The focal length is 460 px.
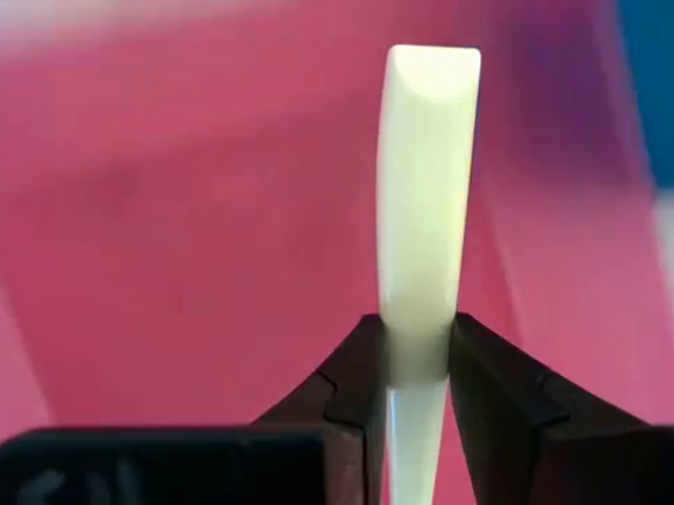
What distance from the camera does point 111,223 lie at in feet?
0.505

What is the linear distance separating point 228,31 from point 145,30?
0.026 meters

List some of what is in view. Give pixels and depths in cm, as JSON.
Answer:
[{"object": "pale handle", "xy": [419, 303], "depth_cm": 9.5}, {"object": "pale-handled utensil", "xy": [427, 183], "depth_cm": 8.8}]

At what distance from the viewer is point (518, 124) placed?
0.573 feet

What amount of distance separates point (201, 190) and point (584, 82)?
15.7cm

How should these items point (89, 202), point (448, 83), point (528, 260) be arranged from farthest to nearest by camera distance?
point (528, 260) → point (89, 202) → point (448, 83)

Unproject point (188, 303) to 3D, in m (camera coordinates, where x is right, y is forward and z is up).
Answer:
(-0.050, 0.158, -0.017)

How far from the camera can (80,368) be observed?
154 mm

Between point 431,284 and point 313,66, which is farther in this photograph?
point 313,66

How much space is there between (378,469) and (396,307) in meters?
0.033

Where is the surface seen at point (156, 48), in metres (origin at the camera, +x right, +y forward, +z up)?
(-0.060, 0.155, 0.068)

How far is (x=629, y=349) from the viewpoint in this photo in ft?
0.620

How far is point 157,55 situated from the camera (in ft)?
0.509

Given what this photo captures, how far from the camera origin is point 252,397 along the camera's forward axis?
0.534ft

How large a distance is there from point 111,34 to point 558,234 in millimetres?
178

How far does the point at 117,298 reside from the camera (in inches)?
6.09

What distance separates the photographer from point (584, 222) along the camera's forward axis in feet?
0.595

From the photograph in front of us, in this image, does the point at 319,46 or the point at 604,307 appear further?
the point at 604,307
